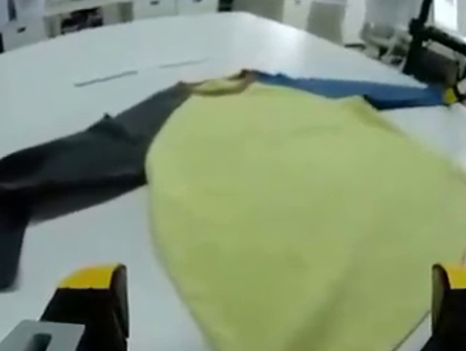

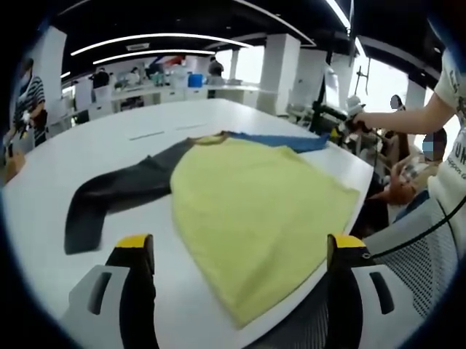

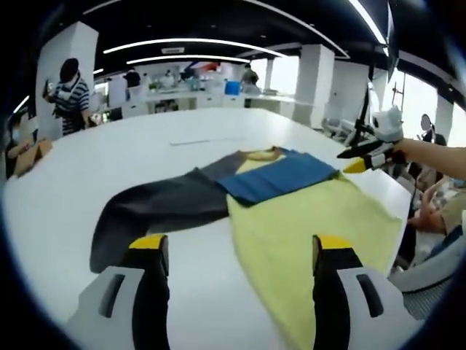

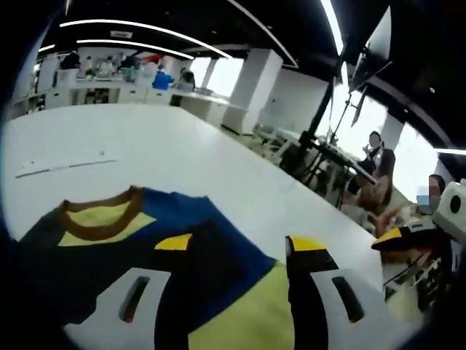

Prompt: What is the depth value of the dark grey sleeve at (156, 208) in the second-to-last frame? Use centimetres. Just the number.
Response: 20.6

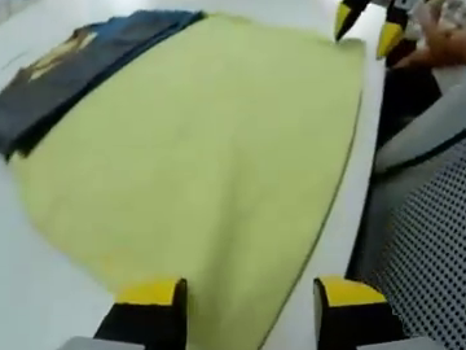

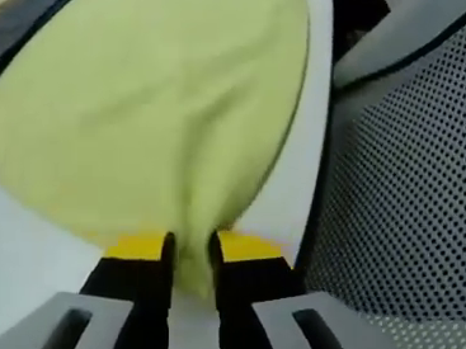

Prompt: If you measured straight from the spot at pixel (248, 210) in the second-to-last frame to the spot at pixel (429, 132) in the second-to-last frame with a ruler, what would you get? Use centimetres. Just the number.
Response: 13.2

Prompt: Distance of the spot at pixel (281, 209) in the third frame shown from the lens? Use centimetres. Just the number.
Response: 25.3

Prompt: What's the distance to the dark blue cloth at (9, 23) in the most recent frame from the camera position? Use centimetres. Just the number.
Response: 18.3

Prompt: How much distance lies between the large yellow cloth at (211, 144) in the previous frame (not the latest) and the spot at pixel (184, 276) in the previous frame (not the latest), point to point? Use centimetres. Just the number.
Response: 9.7

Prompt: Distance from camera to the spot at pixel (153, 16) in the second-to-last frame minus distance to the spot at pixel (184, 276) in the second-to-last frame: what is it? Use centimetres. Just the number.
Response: 22.2

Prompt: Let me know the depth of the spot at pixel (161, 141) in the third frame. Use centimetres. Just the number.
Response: 47.3

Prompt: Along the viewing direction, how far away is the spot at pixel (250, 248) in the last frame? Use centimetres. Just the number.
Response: 10.4

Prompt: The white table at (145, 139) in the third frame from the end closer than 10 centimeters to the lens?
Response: Nope.

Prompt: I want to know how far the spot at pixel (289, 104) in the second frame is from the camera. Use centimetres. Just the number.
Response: 315.5

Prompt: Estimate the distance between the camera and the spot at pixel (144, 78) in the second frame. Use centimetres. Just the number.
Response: 376.3

